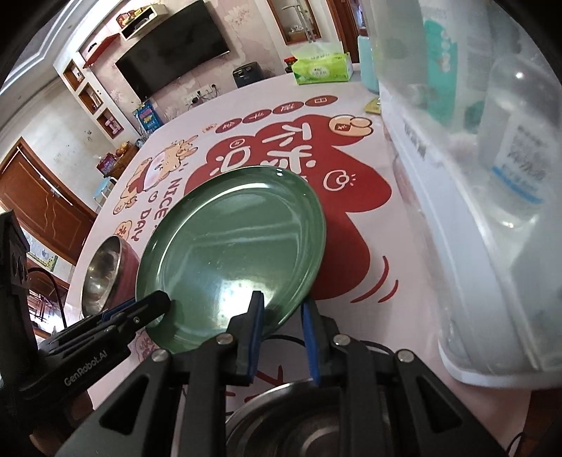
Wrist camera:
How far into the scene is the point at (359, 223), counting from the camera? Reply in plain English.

The depth of the point at (359, 223) is 0.195 m.

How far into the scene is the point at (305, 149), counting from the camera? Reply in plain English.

The depth of the point at (305, 149) is 0.277 m.

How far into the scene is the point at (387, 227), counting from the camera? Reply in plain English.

The depth of the point at (387, 227) is 0.183 m.

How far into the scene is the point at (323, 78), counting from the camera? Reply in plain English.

The depth of the point at (323, 78) is 0.389 m.

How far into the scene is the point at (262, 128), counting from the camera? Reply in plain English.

The depth of the point at (262, 128) is 0.351 m.

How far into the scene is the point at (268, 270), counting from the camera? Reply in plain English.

The depth of the point at (268, 270) is 0.140 m.

